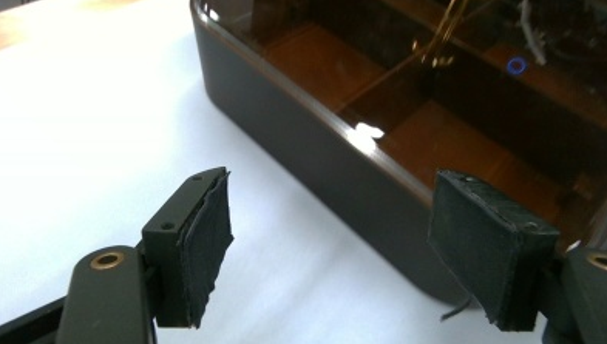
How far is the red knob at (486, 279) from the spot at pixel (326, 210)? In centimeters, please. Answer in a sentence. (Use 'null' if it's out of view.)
null
Point to a white table. (Use 'null' if it's out of view.)
(67, 133)
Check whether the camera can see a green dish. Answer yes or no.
No
Where in the image can you see the box? (Use 'null' if it's out of view.)
(314, 162)
